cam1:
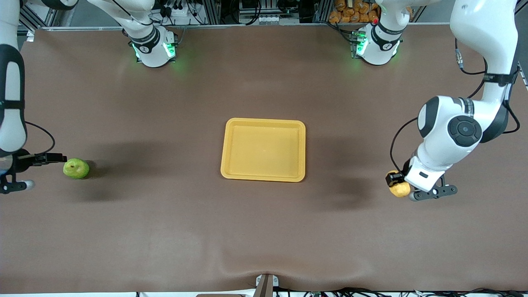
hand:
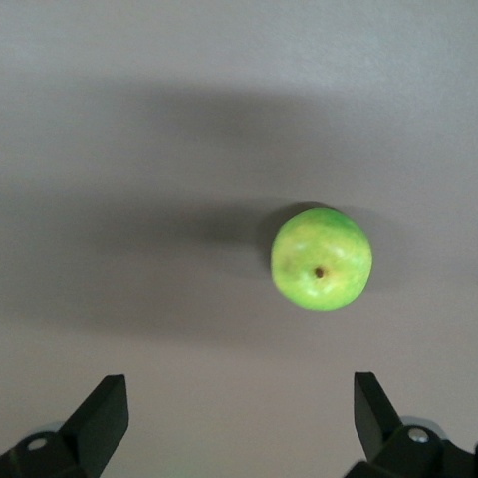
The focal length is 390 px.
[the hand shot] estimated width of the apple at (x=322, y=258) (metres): 0.081
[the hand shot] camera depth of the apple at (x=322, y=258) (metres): 0.295
